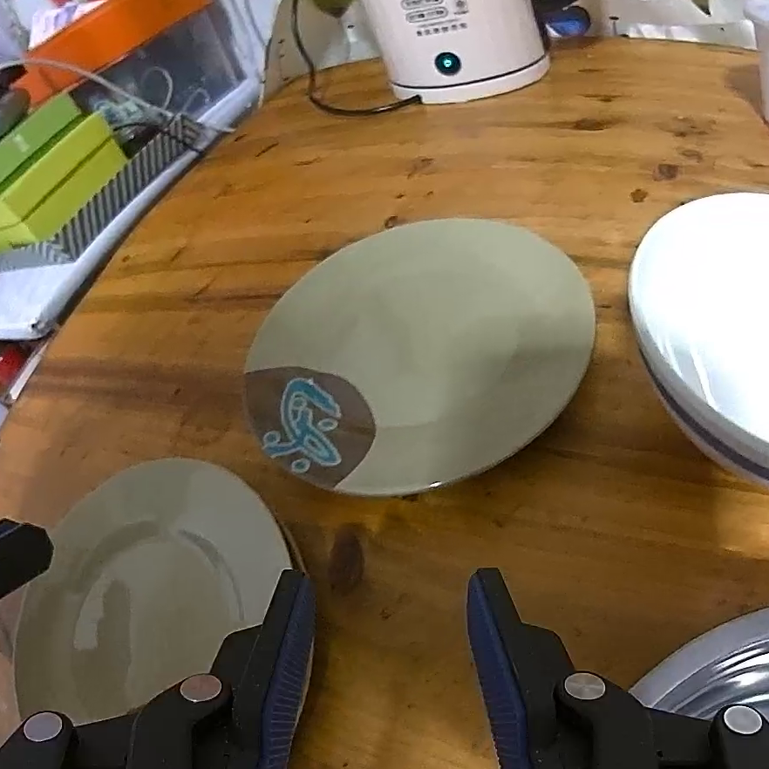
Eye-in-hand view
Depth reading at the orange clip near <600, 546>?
not in frame
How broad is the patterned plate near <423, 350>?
14.8 cm
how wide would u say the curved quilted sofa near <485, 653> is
not in frame
